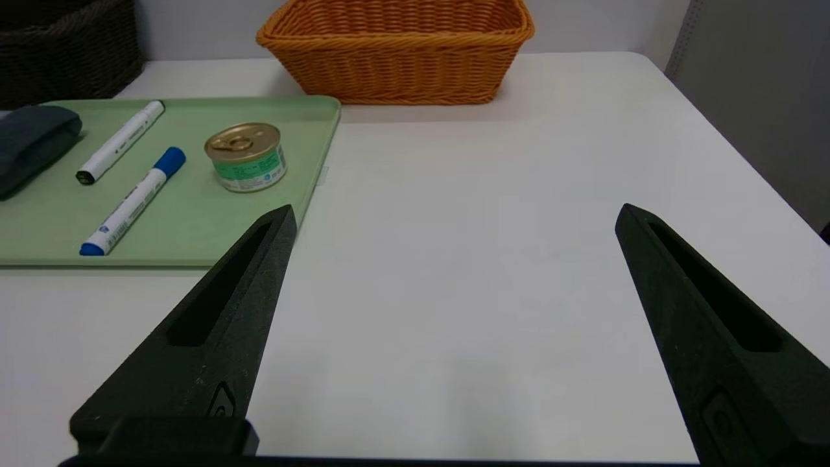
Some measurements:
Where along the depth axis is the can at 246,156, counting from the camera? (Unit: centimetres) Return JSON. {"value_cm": 35.3}
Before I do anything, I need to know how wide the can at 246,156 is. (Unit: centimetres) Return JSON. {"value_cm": 5.8}
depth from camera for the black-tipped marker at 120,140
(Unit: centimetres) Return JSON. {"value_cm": 42.8}
